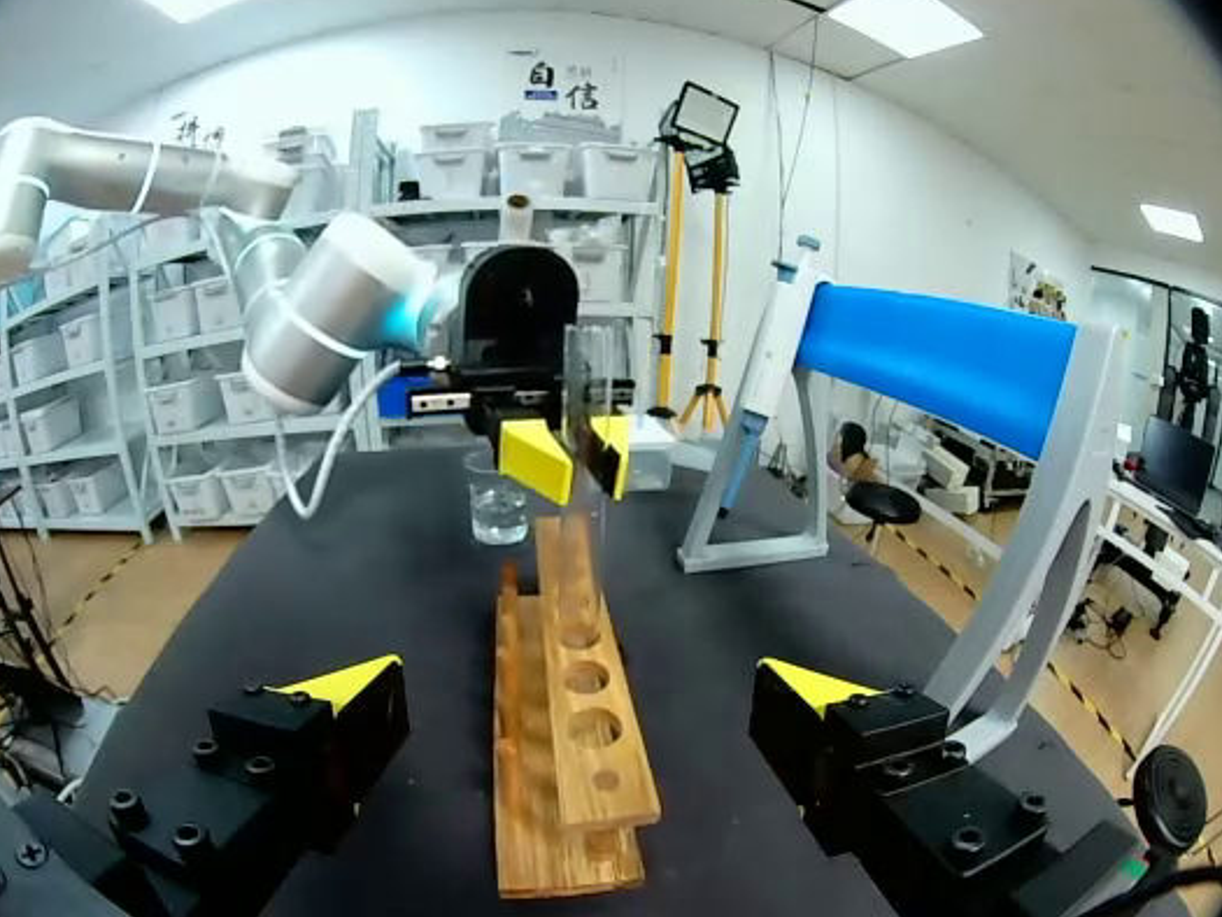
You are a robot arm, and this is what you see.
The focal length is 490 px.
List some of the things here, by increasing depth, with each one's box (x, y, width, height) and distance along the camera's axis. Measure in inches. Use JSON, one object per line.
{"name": "white plastic storage bin", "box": [421, 121, 72, 30], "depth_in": 60.2}
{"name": "white plastic storage bin", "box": [193, 277, 49, 56], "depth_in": 60.3}
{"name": "white plastic storage bin", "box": [414, 149, 75, 51], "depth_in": 62.1}
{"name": "white plastic storage bin", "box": [498, 144, 72, 54], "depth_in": 62.2}
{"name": "black stool", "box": [845, 482, 77, 70], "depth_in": 62.2}
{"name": "white plastic storage bin", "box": [580, 144, 79, 58], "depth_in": 62.6}
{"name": "white plastic storage bin", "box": [147, 377, 76, 56], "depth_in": 64.3}
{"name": "white metal shelf", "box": [151, 414, 189, 33], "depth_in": 68.0}
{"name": "white plastic storage bin", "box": [216, 372, 63, 52], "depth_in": 68.1}
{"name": "white plastic storage bin", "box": [556, 244, 72, 59], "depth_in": 68.6}
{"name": "white plastic storage bin", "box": [168, 463, 58, 61], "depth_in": 69.4}
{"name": "white plastic storage bin", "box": [219, 454, 63, 65], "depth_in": 72.0}

